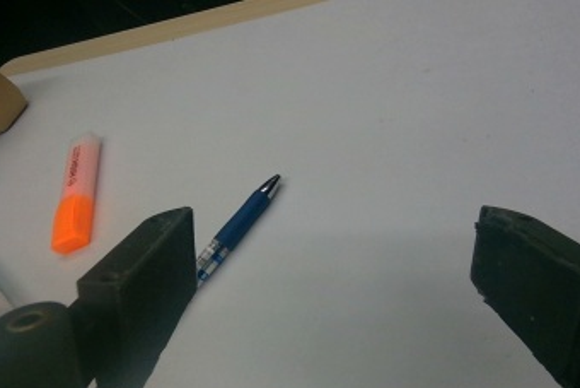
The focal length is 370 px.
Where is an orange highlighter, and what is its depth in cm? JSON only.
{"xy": [72, 217], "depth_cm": 25.7}
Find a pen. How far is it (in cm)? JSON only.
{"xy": [236, 228], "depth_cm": 20.9}
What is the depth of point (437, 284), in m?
0.164
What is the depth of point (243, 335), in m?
0.180
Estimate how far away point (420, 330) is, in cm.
15.5
